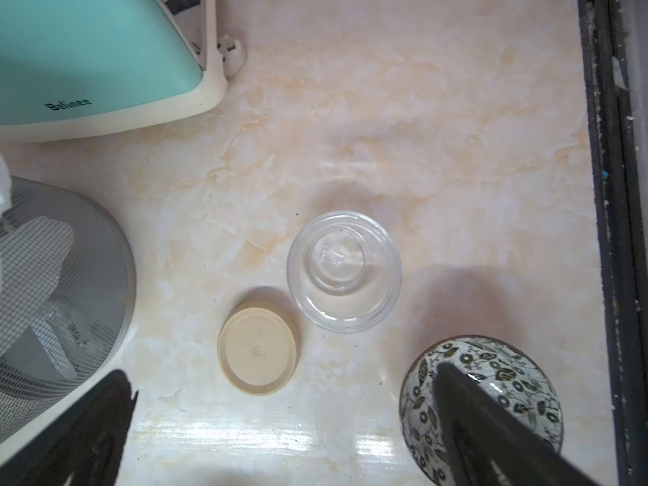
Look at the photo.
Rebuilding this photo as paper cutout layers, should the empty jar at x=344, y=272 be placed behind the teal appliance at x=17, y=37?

yes

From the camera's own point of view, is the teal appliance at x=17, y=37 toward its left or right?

left

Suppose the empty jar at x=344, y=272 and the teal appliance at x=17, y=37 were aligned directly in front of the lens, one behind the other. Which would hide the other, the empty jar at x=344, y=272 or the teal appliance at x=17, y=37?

the teal appliance

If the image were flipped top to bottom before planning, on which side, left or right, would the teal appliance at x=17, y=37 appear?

left

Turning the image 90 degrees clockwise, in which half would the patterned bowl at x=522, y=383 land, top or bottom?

bottom

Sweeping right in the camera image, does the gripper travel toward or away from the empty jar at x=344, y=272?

toward

